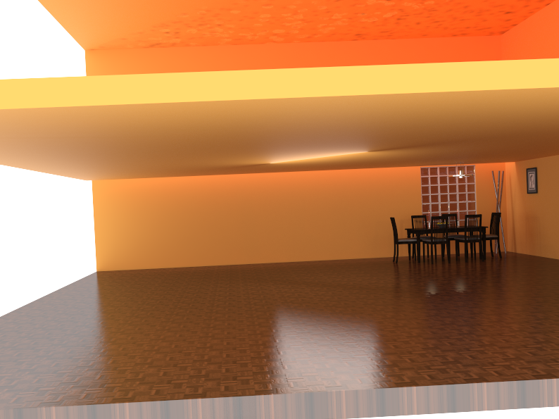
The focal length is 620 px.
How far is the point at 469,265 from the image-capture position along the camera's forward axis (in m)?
10.1

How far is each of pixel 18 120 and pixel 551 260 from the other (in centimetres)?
893

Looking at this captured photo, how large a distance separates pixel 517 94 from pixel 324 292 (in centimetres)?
426

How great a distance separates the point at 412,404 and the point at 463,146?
464 centimetres

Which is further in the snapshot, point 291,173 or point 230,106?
point 291,173

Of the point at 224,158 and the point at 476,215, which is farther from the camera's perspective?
the point at 476,215

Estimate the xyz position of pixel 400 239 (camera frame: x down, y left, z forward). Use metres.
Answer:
(0.53, -2.12, 11.00)

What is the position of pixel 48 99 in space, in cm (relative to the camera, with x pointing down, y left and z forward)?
(-62, 131, 351)

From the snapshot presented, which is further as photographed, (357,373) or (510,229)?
(510,229)

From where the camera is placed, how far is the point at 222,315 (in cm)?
637

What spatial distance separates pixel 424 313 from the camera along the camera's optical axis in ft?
19.8

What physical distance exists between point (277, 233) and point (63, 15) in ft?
17.6

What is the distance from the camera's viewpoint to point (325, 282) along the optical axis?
8.68 meters

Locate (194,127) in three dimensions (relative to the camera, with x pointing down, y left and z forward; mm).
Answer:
(-617, 642, 4714)

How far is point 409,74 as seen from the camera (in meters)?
3.67

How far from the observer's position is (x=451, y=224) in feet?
38.6

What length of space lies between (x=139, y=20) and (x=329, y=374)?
25.7 feet

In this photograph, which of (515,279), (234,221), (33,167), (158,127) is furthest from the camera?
(234,221)

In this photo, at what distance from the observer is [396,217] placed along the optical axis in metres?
12.2

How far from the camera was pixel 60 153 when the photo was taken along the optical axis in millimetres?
6181

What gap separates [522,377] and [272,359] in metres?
1.64

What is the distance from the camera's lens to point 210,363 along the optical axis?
174 inches

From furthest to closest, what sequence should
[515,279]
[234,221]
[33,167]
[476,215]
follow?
[234,221] > [476,215] > [515,279] > [33,167]
